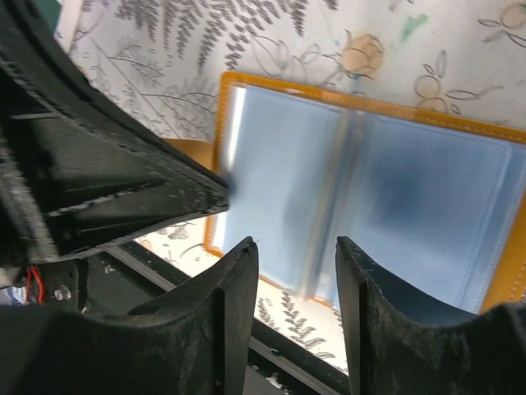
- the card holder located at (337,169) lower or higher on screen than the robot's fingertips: higher
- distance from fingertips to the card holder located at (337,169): 1.6 inches
